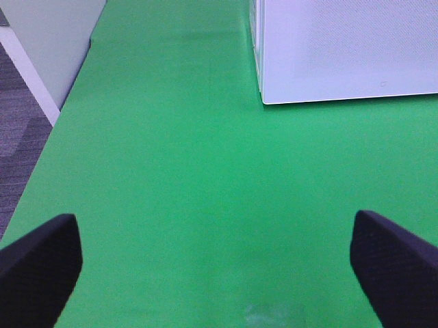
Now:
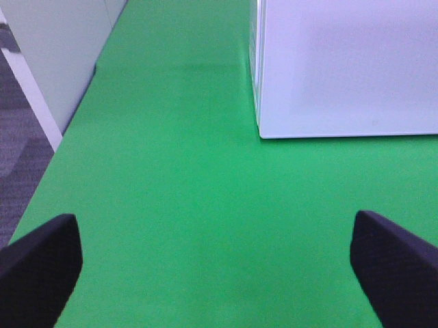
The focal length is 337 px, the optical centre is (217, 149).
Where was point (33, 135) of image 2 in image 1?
[34, 114]
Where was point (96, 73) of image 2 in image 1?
[91, 46]
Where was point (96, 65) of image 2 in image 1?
[90, 38]
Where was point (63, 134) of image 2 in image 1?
[60, 109]
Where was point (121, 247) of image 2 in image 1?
[127, 218]
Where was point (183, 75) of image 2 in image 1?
[181, 44]
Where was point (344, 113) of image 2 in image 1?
[349, 76]
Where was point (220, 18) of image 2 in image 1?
out of view
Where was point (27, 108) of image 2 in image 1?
[26, 88]
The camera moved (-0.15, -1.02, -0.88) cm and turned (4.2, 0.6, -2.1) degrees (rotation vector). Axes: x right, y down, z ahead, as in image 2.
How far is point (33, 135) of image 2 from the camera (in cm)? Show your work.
Match in image 1: (34, 114)
Lens distortion: small
Without the rotation = (34, 114) rotated by (-4.2, -0.6, 2.1) degrees = (31, 132)
Parallax in y = 132 - 135 = -3 px, too small to triangulate
Depth by eye ~ 194.4 cm
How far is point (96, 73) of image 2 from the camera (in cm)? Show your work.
Match in image 1: (91, 46)
Lens distortion: small
Without the rotation = (91, 46) rotated by (-4.2, -0.6, 2.1) degrees = (93, 68)
Parallax in y = 68 - 73 = -5 px, too small to triangulate
Depth by eye ~ 78.6 cm
